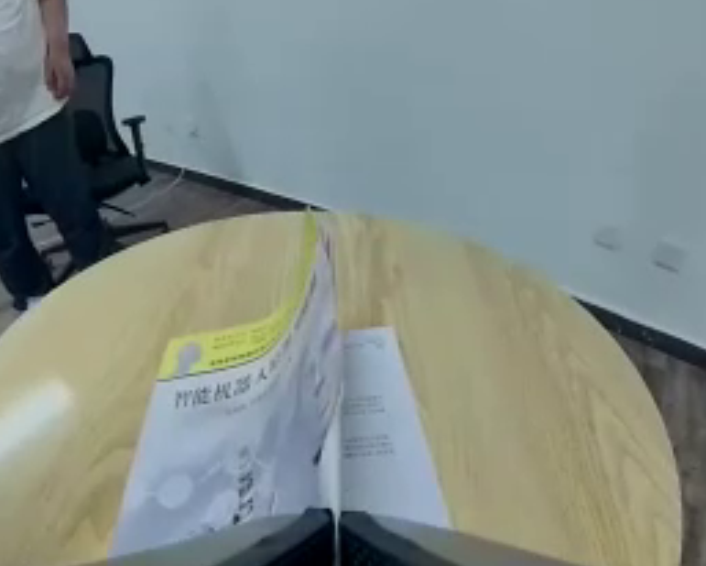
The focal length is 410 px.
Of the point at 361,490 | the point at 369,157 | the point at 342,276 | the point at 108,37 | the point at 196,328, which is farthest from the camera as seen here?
the point at 108,37

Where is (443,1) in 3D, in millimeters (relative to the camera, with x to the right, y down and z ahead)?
(325, -999, 1326)

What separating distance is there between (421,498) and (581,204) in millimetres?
1453

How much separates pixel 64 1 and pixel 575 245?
6.318ft

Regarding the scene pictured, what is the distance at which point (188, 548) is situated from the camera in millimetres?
78

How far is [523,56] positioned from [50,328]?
4.925 ft

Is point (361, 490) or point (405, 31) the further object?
point (405, 31)

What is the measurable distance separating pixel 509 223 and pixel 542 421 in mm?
1430

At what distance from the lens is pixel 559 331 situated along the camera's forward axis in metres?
0.372

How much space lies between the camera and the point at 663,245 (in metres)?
1.263

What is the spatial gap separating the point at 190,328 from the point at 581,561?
13.73 inches

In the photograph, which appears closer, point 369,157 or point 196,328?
point 196,328

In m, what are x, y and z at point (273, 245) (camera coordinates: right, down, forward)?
(-0.095, -0.045, 0.490)

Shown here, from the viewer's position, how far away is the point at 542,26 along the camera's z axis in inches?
46.72

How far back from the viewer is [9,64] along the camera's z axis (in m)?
0.887

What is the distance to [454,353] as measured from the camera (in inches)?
13.59

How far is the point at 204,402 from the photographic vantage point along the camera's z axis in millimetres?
273

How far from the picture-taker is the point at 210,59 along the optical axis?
207.2 cm

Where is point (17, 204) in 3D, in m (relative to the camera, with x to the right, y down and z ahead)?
(-1.081, -0.272, 1.120)

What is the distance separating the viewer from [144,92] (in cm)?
251.7

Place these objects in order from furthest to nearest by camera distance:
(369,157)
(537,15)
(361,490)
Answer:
(369,157) → (537,15) → (361,490)

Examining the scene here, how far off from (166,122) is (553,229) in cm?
240.8

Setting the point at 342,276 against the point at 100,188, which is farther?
the point at 100,188
